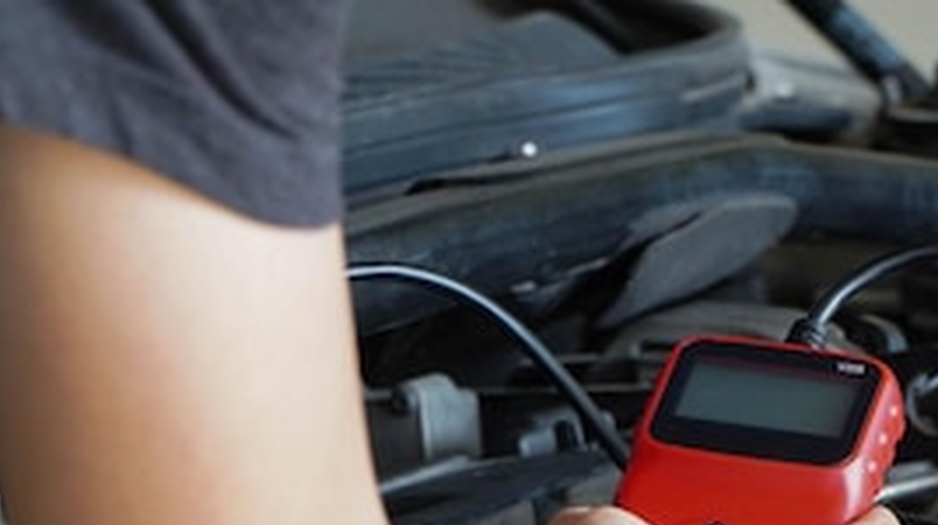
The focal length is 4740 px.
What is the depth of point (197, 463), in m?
1.33
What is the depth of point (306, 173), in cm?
132.6
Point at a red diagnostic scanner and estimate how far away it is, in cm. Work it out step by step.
Pixel: (761, 442)
Endpoints: (621, 481), (901, 411)
Span in pixels = √((901 − 621)² + (481 − 411)²) = 289 px
Actual span ≈ 10.4 cm
Depth = focal length × actual span / span in pixels = 4740 × 10.4 / 289 = 170.6 cm
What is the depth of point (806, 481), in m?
1.69
